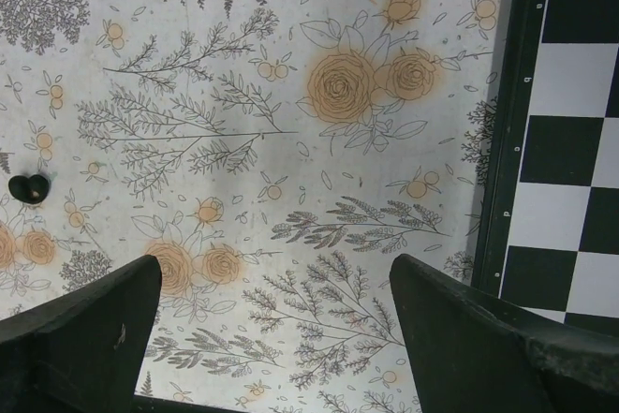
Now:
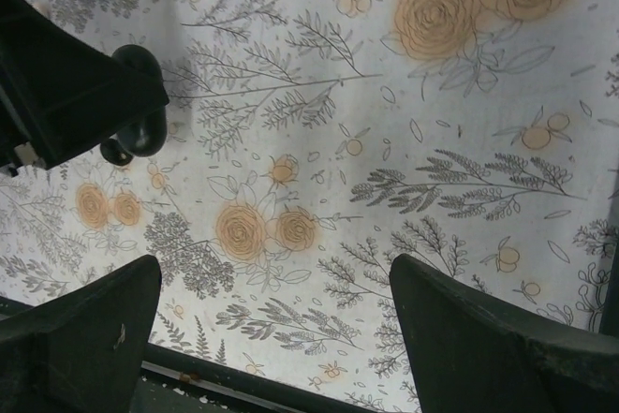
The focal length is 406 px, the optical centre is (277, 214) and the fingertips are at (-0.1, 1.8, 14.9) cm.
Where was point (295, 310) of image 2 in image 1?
[221, 337]
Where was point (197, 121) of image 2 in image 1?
[120, 162]
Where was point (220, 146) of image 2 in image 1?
[145, 187]
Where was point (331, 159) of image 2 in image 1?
[253, 202]
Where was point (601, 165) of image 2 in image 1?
[460, 211]
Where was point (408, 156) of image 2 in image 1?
[320, 201]
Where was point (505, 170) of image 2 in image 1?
[395, 214]
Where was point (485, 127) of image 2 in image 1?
[380, 180]
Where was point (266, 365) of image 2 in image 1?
[193, 391]
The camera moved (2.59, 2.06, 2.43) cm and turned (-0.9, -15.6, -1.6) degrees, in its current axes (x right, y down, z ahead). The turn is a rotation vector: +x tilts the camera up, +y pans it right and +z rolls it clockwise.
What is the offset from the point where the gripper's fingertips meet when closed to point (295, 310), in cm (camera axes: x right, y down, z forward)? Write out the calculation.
In image 1: (221, 337)
Lens distortion: small
Without the rotation = (221, 337) rotated by (0.9, 15.6, 1.6) degrees = (329, 330)
Parallax in x = 329 - 295 = 34 px
Pixels from centre = 329 - 277 = 52 px
Depth = (focal length * move right - pixels from centre * move ahead) / parallax = (406 * 2.59 - 52 * 2.43) / 34 = (1051.54 - 126.36) / 34 = 925.18 / 34 = 27.2 cm
Right of the camera = (x - centre x) * depth / focal length = (295 - 277) * 27.2 / 406 = 1.2 cm
Down from the camera = (y - centre y) * depth / focal length = (310 - 214) * 27.2 / 406 = 6.4 cm
Offset = (right, down, depth) - fingertips = (1.2, 6.4, 27.2) - (-0.1, 1.8, 14.9) = (1.3, 4.6, 12.3) cm
Between the fingers? no
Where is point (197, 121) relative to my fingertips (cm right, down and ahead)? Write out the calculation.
In image 1: (120, 162)
Lens distortion: small
Without the rotation = (120, 162) rotated by (0.9, 15.6, 1.6) degrees = (239, 156)
Parallax in x = 239 - 197 = 42 px
Pixels from centre = 239 - 277 = -38 px
Depth = (focal length * move right - pixels from centre * move ahead) / parallax = (406 * 2.59 - (-38) * 2.43) / 42 = (1051.54 - (-92.34)) / 42 = 1143.88 / 42 = 27.2 cm
Right of the camera = (x - centre x) * depth / focal length = (197 - 277) * 27.2 / 406 = -5.4 cm
Down from the camera = (y - centre y) * depth / focal length = (121 - 214) * 27.2 / 406 = -6.2 cm
Offset = (right, down, depth) - fingertips = (-5.4, -6.2, 27.2) - (-0.1, 1.8, 14.9) = (-5.3, -8.0, 12.3) cm
Between the fingers? no
